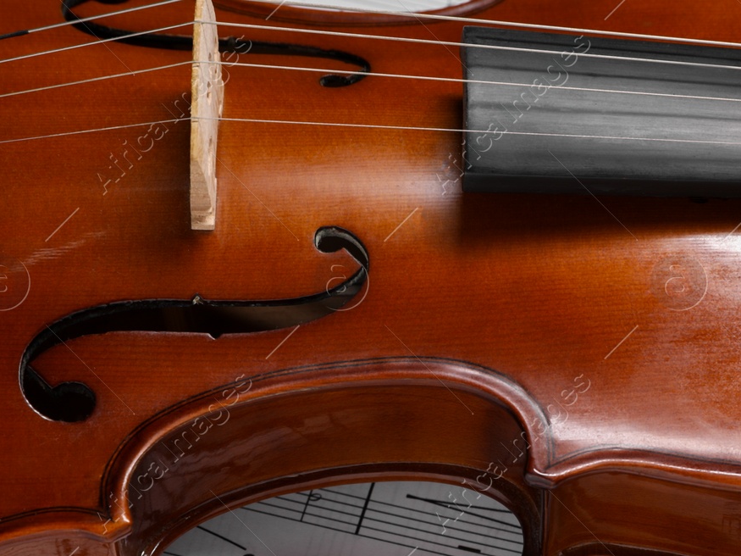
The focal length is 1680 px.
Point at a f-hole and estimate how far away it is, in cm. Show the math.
Location: (184, 321)
Edge pixels: (21, 379), (367, 264)
Span in the image = sqrt((367 - 21)^2 + (379 - 264)^2) = 365 px
True span: about 7.4 cm
Distance = focal length * true span / span in the image = 1680 * 7.4 / 365 = 34.1 cm
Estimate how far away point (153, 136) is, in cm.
34.6
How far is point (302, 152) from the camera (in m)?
0.35
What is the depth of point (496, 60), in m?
0.35
